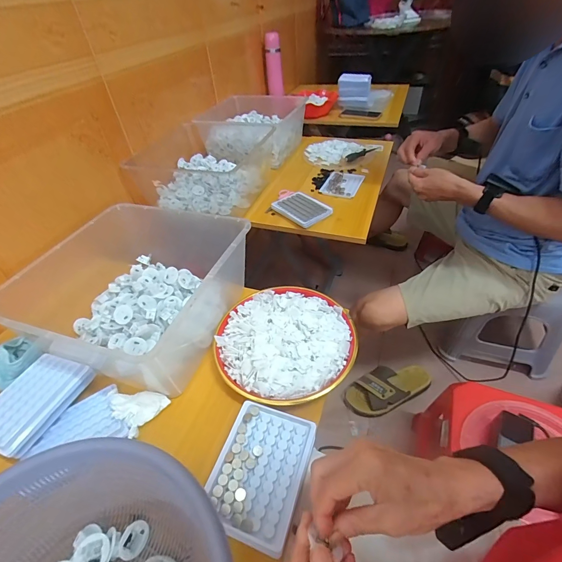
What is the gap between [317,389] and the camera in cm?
43.0

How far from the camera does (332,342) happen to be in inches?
18.78

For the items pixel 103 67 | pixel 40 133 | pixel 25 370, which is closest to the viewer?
pixel 25 370

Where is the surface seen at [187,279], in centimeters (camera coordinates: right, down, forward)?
(-17.5, -0.2, 59.1)

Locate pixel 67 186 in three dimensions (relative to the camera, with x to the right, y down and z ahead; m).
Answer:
(-0.439, -0.195, 0.651)

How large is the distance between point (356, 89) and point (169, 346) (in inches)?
48.53

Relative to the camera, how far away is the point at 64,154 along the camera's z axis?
630 mm

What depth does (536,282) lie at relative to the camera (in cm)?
72.0

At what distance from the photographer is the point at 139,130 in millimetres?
786

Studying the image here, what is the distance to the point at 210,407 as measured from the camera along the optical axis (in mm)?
478

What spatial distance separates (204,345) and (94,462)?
0.220 metres

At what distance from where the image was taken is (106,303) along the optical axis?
0.568 meters

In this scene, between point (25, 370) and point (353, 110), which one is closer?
point (25, 370)

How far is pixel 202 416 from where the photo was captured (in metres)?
0.469

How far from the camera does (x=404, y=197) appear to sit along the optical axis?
3.673 ft

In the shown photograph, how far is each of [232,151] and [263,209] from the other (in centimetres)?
26.9

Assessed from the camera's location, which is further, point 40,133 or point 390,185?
point 390,185

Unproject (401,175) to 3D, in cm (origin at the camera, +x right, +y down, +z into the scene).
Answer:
(42.6, -37.2, 111.9)

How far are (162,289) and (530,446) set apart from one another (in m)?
0.547

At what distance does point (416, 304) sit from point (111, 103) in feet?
2.695

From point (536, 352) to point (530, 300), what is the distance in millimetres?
250

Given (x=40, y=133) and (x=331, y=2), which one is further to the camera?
(x=331, y=2)

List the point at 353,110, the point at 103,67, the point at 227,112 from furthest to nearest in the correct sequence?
the point at 353,110 > the point at 227,112 > the point at 103,67
